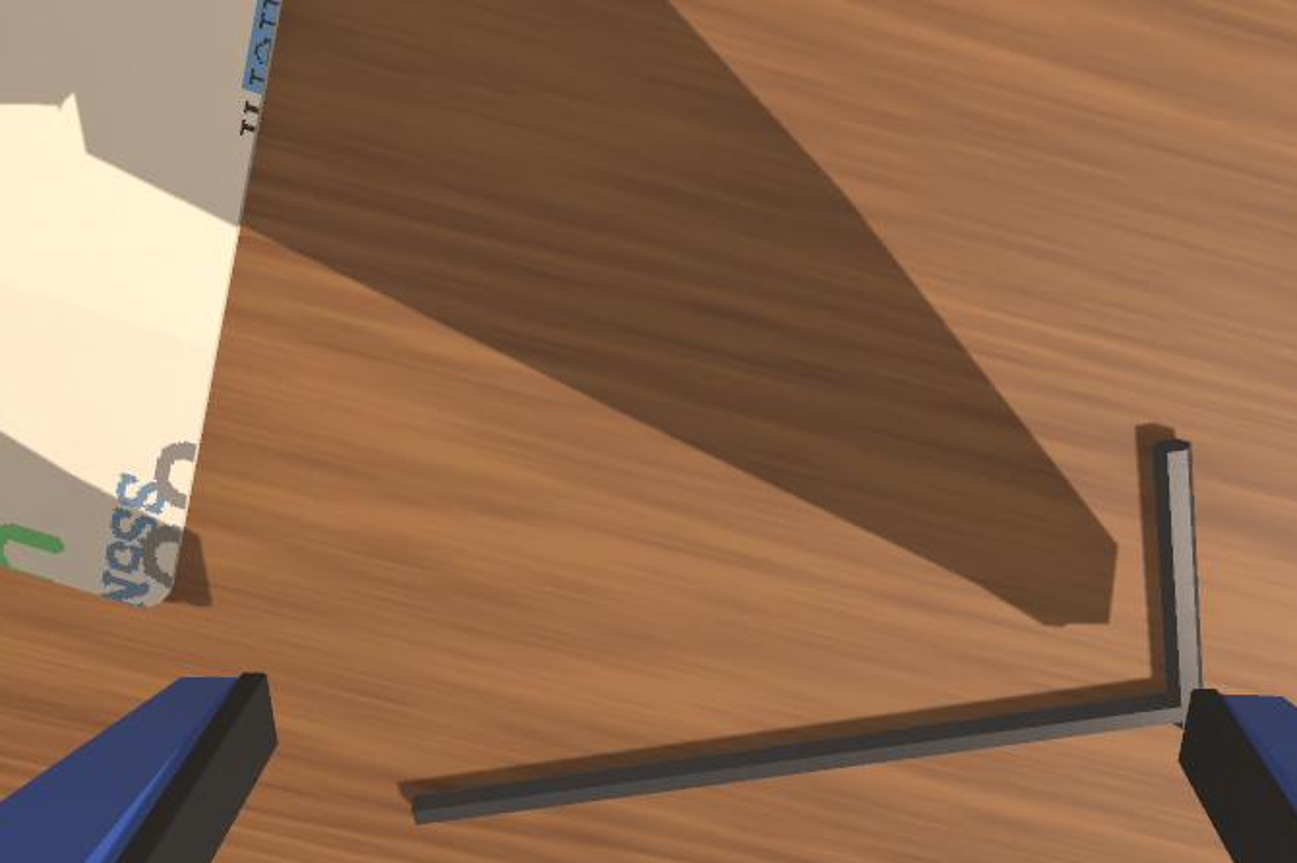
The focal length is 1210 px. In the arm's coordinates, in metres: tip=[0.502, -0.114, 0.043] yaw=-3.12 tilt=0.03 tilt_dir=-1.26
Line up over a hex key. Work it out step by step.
Hex key: pixel (910, 738)
Where the gripper would land: (724, 641)
Gap right in the image ≈ 0.019 m
Gap up in the image ≈ -0.008 m
Image right, in the arm's axes = (cos(yaw), sin(yaw)) = (cos(-3.12), sin(-3.12)) = (-1.000, -0.022)
Image up, in the arm's axes = (-sin(yaw), cos(yaw)) = (0.022, -1.000)
Move = gap right × image right + gap up × image up = 0.019 × (-1.000, -0.022) + (-0.008) × (0.022, -1.000) = (-0.019, 0.008) m
Goal = tip + move = (0.502, -0.114) + (-0.019, 0.008) = (0.483, -0.106) m
Distance to move = √((-0.019)² + 0.008²) = 0.021 m
Lined up before moving (within 0.02 m)? 0.021 ≥ 0.02, so no
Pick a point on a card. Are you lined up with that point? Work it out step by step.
Card: pixel (51, 271)
Where the gripper would land: (724, 641)
Gap right in the image ≈ -0.061 m
Gap up in the image ≈ 0.037 m
Image right, in the arm's axes = (cos(yaw), sin(yaw)) = (cos(-3.12), sin(-3.12)) = (-1.000, -0.022)
Image up, in the arm's axes = (-sin(yaw), cos(yaw)) = (0.022, -1.000)
Move = gap right × image right + gap up × image up = -0.061 × (-1.000, -0.022) + 0.037 × (0.022, -1.000) = (0.062, -0.036) m
Goal = tip + move = (0.502, -0.114) + (0.062, -0.036) = (0.564, -0.150) m
Distance to move = √(0.062² + (-0.036)²) = 0.072 m
Lined up (within 0.02 m)? 0.072 ≥ 0.02, so no
